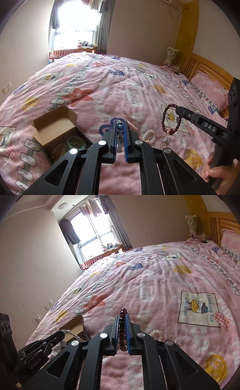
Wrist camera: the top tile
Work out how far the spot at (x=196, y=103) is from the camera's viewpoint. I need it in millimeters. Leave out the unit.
639
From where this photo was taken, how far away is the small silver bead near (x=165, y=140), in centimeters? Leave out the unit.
33.6
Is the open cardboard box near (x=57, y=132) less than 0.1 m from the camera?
no
